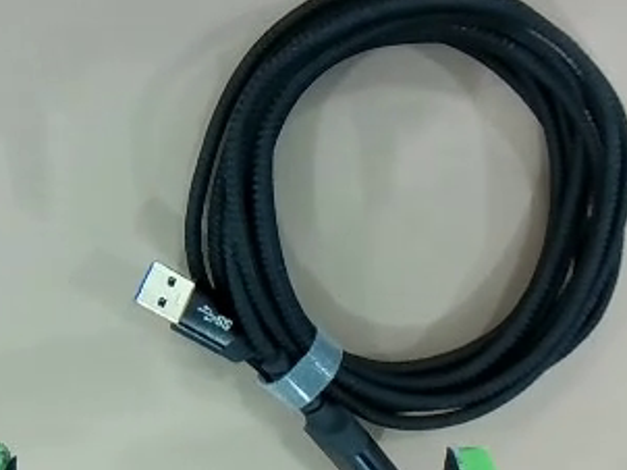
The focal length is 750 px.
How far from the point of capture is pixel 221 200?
0.185 meters

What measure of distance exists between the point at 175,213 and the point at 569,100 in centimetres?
11.0

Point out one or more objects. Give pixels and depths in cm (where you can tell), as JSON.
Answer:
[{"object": "single braided black coil", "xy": [420, 175], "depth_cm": 20.8}, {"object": "grey band", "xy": [304, 371]}, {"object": "metal-tipped plug", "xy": [185, 304], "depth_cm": 19.0}]

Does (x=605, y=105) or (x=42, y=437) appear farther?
(x=42, y=437)

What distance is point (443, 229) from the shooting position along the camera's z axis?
0.212 metres

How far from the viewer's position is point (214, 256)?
191 mm

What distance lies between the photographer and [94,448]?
0.688ft

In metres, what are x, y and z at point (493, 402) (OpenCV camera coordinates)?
(0.052, 0.047, 0.208)

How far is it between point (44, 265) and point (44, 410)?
44 mm

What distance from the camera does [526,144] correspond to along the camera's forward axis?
0.693 ft

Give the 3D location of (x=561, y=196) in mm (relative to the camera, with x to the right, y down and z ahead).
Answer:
(71, -11, 206)

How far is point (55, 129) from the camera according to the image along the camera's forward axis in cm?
19.1

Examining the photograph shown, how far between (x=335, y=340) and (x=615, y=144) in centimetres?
9.5

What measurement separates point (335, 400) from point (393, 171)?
0.064 metres

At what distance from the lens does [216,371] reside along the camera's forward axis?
0.691 feet

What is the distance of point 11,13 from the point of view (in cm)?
18.4

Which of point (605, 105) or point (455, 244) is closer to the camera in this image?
point (605, 105)
